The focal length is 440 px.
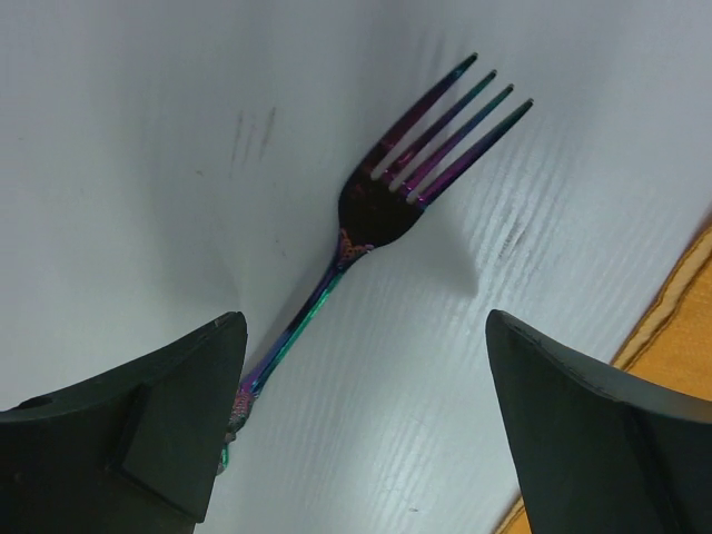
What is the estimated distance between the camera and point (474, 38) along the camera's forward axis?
12.1 centimetres

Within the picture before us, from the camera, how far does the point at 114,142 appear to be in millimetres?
130

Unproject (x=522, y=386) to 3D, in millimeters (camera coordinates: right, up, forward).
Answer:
(42, -31, 114)

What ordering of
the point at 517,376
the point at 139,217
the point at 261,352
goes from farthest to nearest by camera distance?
the point at 261,352, the point at 139,217, the point at 517,376

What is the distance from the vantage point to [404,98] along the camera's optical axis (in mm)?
127

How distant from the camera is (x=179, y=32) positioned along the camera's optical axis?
11.8 centimetres

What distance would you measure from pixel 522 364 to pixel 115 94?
0.137 m

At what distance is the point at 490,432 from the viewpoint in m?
0.188

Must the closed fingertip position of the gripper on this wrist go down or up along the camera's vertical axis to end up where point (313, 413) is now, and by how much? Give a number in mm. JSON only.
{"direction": "down", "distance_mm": 41}

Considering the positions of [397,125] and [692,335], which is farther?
[692,335]

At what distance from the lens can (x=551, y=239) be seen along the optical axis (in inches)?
5.86

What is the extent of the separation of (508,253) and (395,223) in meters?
0.042

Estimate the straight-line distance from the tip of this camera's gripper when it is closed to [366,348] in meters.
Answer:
0.021

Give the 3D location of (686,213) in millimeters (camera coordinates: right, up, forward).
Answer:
(111, 19, 146)

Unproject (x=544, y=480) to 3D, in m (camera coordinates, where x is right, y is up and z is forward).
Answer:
(0.043, -0.050, 0.100)

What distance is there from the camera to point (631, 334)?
168mm

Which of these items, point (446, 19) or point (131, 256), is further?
point (131, 256)

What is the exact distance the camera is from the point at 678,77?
0.417 feet

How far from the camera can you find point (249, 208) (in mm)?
140

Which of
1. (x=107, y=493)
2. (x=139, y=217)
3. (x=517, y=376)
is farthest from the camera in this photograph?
(x=139, y=217)

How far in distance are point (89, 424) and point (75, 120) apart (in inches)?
3.93

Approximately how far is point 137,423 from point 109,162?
0.288ft

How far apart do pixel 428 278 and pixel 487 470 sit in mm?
106

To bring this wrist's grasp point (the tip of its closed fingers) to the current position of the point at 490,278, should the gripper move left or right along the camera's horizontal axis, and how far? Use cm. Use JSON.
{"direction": "right", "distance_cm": 4.5}

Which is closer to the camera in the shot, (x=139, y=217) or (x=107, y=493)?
(x=107, y=493)

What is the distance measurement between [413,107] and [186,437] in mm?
107

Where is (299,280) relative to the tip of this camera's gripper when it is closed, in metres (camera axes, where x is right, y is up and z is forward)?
(-0.023, 0.015, 0.003)
